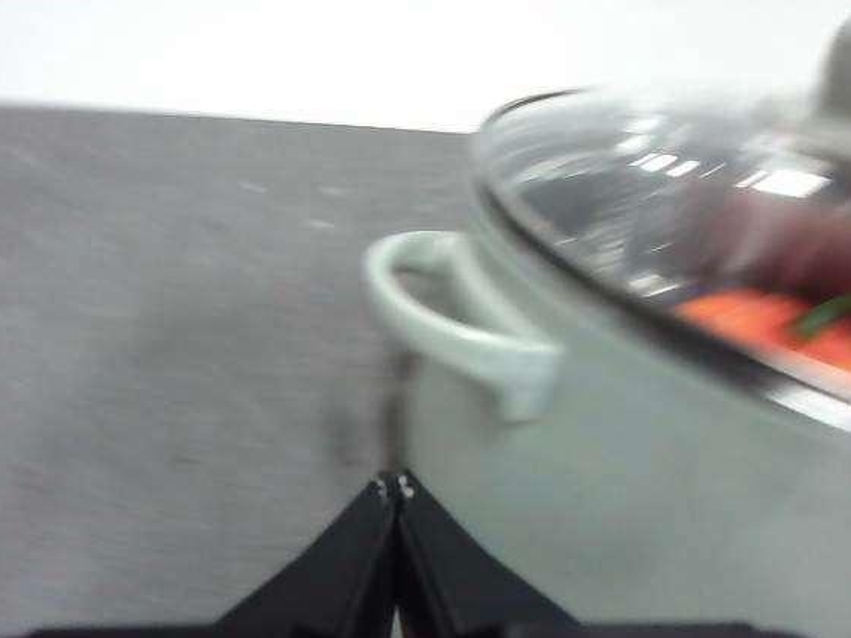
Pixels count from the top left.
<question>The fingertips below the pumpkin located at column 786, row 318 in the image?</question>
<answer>Yes.</answer>
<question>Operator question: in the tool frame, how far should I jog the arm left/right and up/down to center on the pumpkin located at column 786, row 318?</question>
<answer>Move 17.5 centimetres to the right and 2.2 centimetres down.</answer>
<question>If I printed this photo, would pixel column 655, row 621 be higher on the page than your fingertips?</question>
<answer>No.</answer>
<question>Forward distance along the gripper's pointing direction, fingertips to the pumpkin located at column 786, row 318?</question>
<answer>18.2 centimetres forward.</answer>
